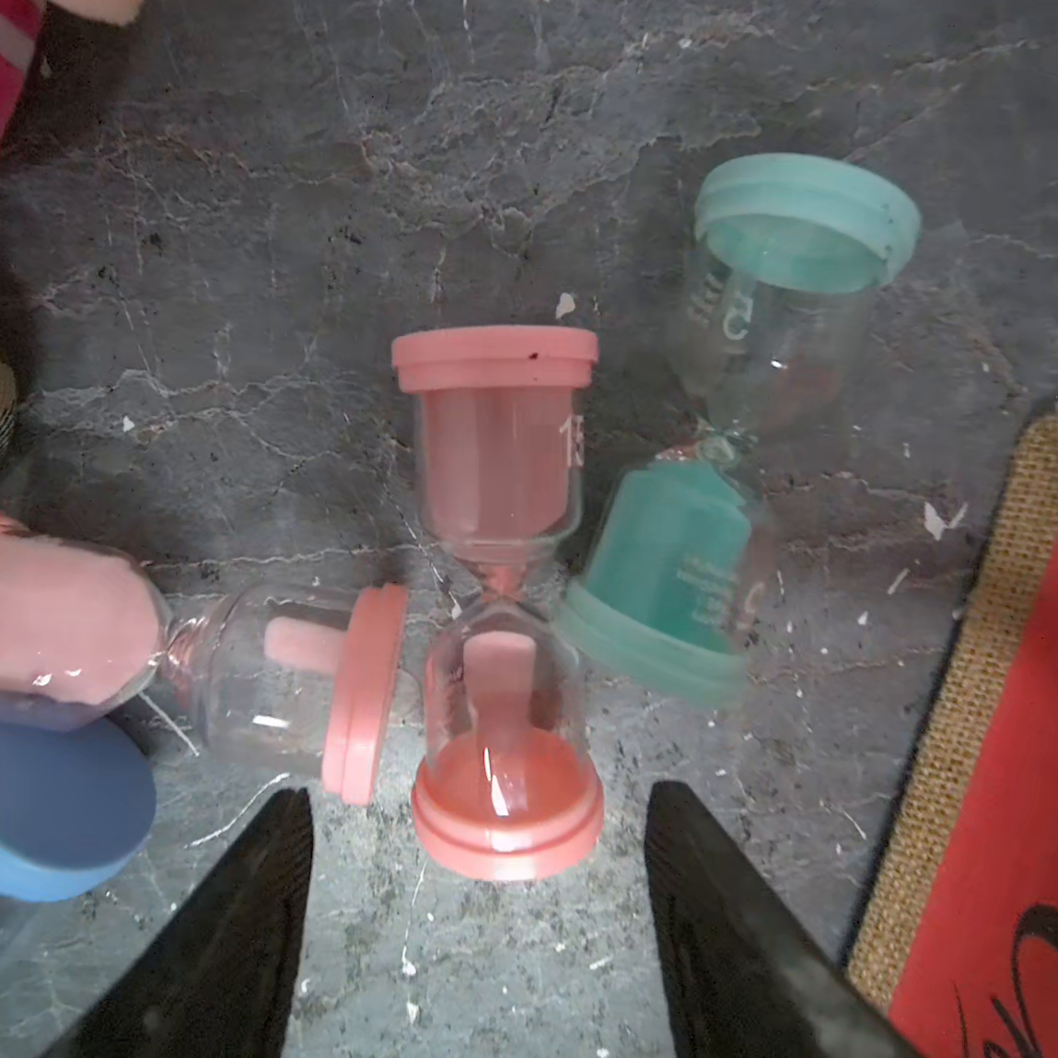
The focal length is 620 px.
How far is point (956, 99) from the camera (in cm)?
15.0
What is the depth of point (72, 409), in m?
0.150
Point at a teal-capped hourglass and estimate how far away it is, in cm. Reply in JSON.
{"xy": [804, 223], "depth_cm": 12.7}
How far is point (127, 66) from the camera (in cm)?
14.3
